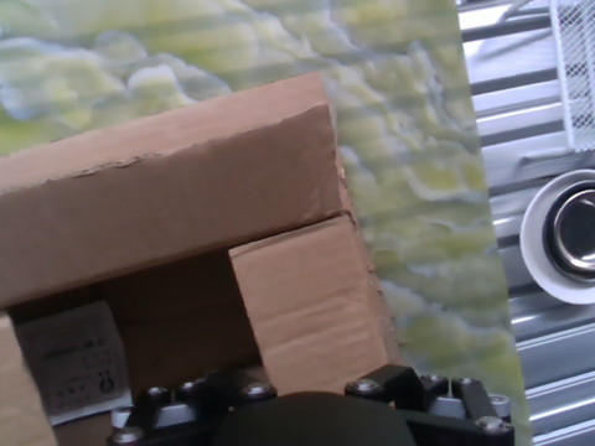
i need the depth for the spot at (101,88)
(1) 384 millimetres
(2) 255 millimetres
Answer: 1
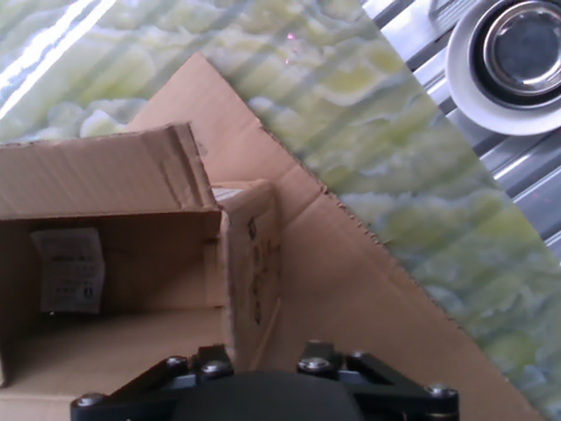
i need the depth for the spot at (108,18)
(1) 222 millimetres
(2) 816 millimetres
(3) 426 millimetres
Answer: 3
